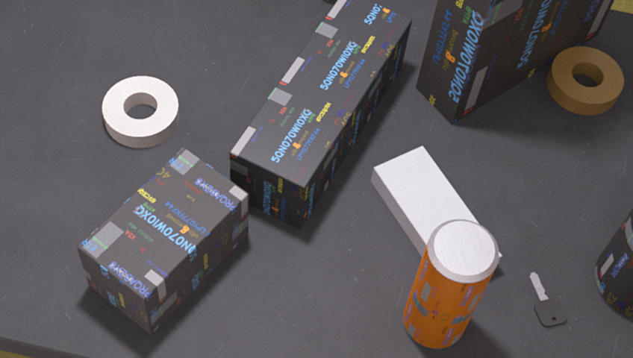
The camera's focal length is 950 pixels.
Input: What depth would a depth sensor at the camera report for the box located at column 166, row 239?
A. 758mm
B. 179mm
C. 369mm
Output: A
Input: Which is the closer of the two, the can located at column 449, row 282 or the spot at pixel column 552, row 19?
A. the spot at pixel column 552, row 19
B. the can located at column 449, row 282
Output: B
Input: closer to camera: the spot at pixel column 252, row 51 or the key located at column 546, row 306?
A. the key located at column 546, row 306
B. the spot at pixel column 252, row 51
Output: A
Input: Depth estimate for the spot at pixel column 272, row 162, please.
A. 2726mm
B. 800mm
C. 1476mm
Output: B
Input: From the key located at column 546, row 306, how far is the can located at column 449, row 282?
A. 1227mm
B. 327mm
C. 169mm
D. 634mm
Output: C
